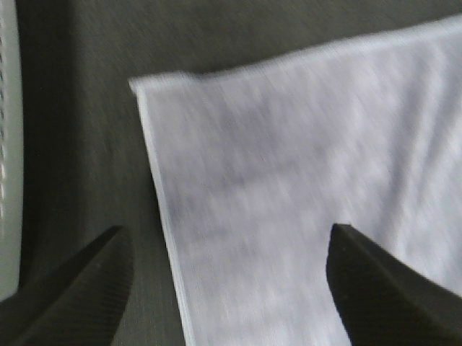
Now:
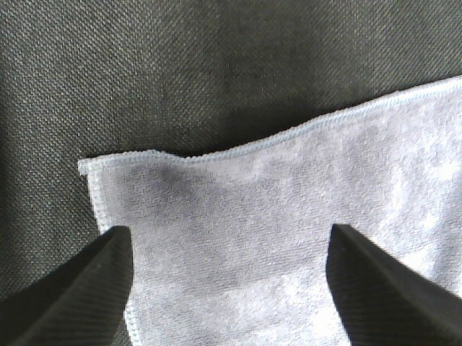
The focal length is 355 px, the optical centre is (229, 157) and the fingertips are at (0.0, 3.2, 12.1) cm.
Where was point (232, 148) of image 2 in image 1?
[237, 70]
